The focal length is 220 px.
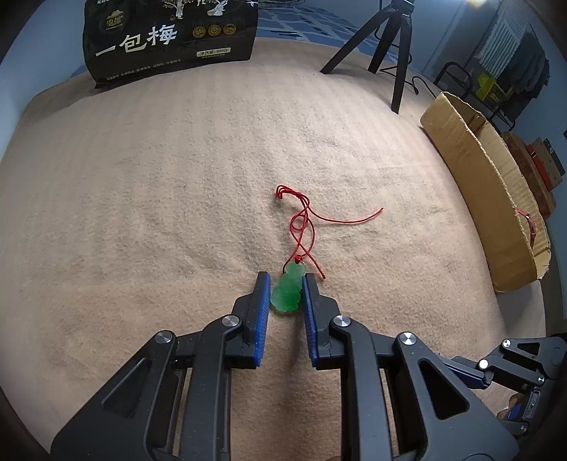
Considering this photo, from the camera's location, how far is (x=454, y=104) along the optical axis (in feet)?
0.69

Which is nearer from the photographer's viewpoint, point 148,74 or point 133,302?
point 133,302

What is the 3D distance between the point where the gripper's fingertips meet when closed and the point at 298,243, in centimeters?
2.5

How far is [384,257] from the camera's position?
142 mm

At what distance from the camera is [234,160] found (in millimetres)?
156

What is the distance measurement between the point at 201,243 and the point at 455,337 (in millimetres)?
211

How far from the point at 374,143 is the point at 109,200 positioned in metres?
0.24

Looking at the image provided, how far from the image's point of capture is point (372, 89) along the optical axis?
0.878 feet

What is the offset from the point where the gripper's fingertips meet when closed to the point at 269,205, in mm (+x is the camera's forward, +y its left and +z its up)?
(14, 9, 47)

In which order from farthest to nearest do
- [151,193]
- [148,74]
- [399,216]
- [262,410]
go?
1. [148,74]
2. [399,216]
3. [151,193]
4. [262,410]

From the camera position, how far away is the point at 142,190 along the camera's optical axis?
0.432 ft

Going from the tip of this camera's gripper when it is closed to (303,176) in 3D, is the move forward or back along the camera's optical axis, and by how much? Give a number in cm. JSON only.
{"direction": "forward", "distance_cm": 2.9}

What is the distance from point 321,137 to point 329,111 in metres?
0.05

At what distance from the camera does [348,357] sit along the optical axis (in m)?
0.06

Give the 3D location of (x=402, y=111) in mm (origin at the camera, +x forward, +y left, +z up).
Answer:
(257, -175, 166)

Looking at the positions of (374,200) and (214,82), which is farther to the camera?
(214,82)

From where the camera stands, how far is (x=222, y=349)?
2.50 inches

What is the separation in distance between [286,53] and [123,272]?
1.188 feet

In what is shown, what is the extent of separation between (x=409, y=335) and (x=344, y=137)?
0.18 m

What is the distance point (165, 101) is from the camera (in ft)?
0.58

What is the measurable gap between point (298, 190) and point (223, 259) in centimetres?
7.0

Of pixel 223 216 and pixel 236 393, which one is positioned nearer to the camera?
pixel 236 393

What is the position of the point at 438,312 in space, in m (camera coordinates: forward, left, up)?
(0.129, -0.121, -0.069)

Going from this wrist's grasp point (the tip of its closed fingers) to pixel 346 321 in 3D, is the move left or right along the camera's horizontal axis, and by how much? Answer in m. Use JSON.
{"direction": "right", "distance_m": 0.025}

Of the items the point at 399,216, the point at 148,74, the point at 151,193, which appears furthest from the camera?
the point at 148,74

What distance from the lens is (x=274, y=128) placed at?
17.9 centimetres

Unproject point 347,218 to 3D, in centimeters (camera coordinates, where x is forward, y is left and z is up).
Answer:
(15.0, -4.5, 0.3)
